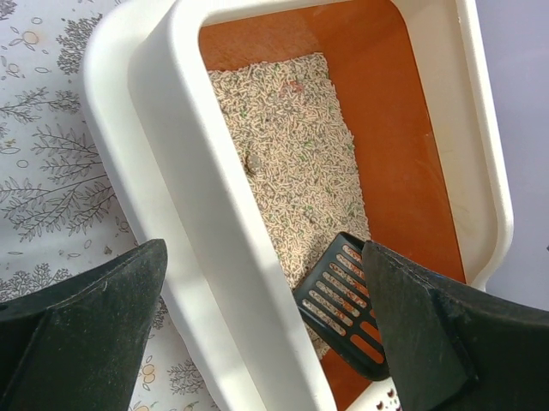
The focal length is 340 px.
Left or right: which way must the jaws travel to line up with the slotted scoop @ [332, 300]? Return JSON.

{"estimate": "right"}

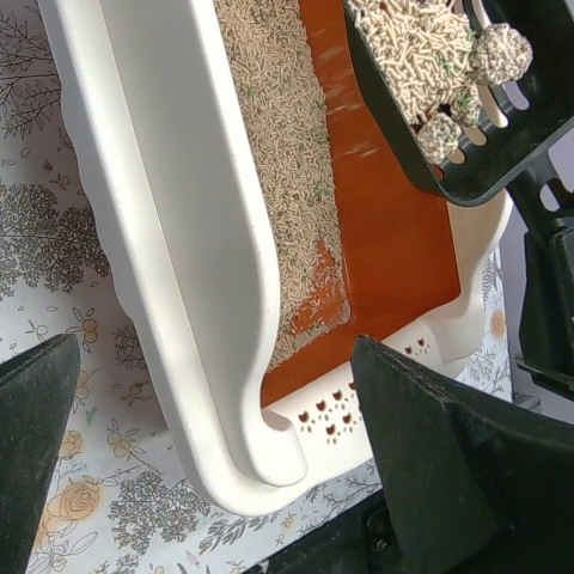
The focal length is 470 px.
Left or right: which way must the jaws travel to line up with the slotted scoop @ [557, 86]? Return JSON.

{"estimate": "right"}

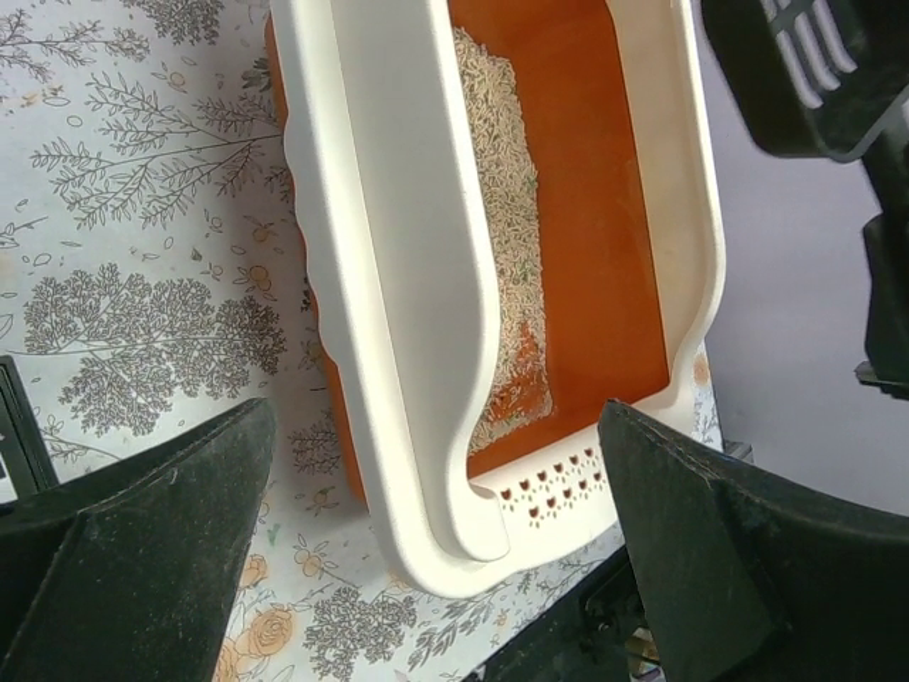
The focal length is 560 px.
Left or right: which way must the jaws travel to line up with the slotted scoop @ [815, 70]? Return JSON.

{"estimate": "right"}

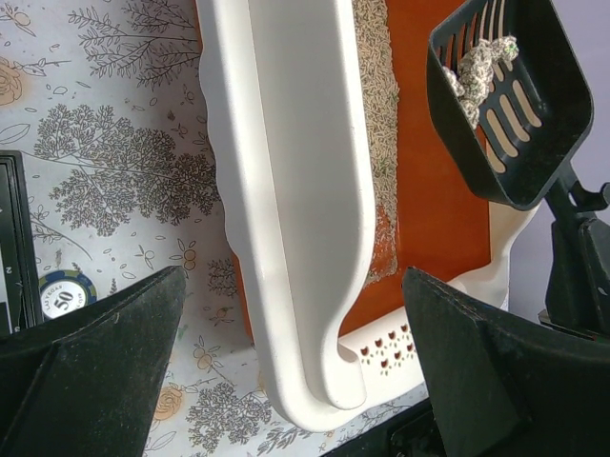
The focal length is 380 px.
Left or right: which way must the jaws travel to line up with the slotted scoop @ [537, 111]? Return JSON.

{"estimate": "right"}

